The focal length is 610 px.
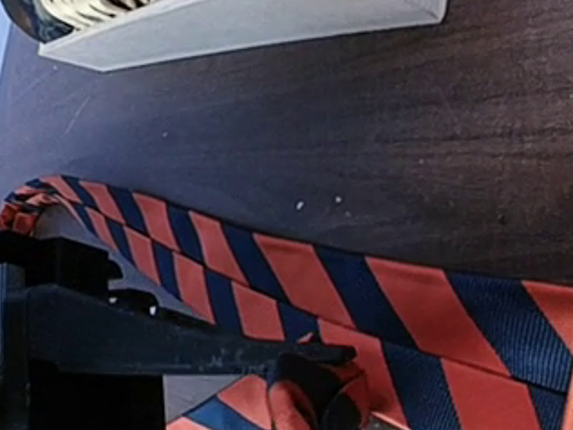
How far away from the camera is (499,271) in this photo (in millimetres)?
172

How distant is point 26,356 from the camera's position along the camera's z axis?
0.472ft

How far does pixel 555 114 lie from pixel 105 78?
350mm

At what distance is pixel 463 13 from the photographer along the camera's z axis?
0.191 meters

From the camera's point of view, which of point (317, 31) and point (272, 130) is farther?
point (272, 130)

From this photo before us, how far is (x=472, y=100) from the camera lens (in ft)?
0.607

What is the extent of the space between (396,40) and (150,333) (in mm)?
136

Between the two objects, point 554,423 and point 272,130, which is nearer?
point 554,423

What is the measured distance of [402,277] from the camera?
19.4cm

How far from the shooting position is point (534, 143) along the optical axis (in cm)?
16.7

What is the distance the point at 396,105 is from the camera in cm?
21.0

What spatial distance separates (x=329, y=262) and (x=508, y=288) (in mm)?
75

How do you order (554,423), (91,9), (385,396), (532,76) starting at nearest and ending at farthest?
(554,423) < (532,76) < (385,396) < (91,9)

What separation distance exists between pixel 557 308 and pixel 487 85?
0.072 metres

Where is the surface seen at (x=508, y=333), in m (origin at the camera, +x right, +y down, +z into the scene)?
(0.062, 0.034, 0.162)

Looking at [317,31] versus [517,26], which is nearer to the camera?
[517,26]

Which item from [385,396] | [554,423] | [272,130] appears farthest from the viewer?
[272,130]

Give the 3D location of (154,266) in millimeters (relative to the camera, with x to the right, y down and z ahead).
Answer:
(-71, 28, 325)

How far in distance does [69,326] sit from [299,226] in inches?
4.60

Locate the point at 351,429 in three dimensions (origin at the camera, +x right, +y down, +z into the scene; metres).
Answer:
(0.015, 0.051, 0.140)

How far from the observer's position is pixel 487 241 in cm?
17.6

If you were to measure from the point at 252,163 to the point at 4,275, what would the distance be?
137mm

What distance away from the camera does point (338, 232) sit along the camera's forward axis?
0.226m
